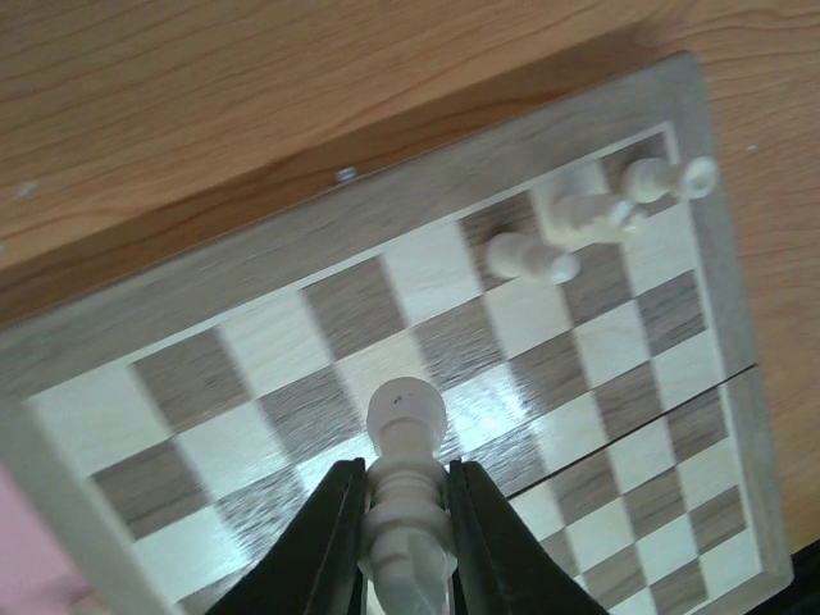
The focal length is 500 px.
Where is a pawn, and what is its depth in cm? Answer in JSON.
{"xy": [650, 178], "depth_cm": 18.5}
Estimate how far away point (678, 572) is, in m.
0.252
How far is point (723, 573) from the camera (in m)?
0.261
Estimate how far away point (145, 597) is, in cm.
18.4
